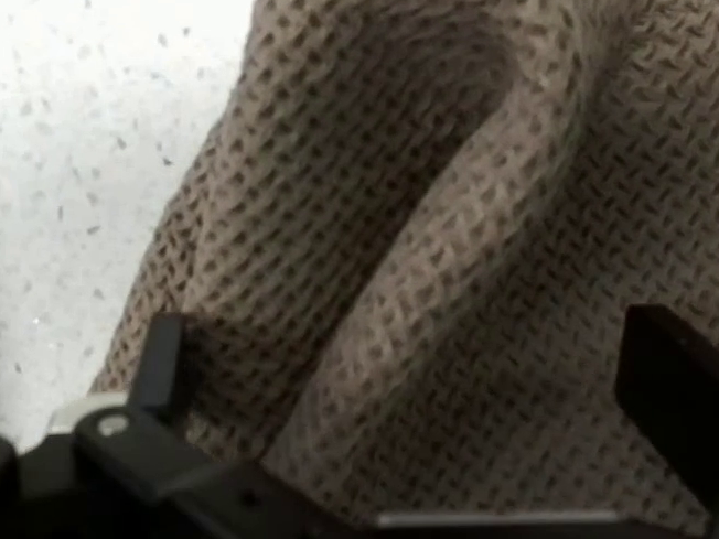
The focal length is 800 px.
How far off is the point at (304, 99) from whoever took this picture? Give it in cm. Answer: 13.2
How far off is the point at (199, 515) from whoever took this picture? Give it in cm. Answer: 8.8
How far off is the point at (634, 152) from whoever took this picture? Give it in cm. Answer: 16.2
